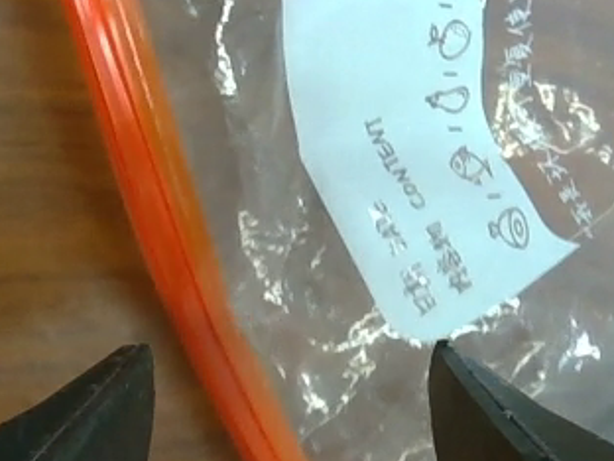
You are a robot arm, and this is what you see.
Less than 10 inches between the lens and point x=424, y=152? Yes.
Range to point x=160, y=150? Approximately 6.3 inches.
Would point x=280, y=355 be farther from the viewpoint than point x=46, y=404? Yes.
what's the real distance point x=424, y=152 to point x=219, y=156 Approximately 2.0 inches.
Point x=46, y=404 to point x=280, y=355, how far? Approximately 4.4 inches.
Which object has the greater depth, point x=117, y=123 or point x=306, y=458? Point x=306, y=458.
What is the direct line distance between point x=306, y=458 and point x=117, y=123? Approximately 4.7 inches.
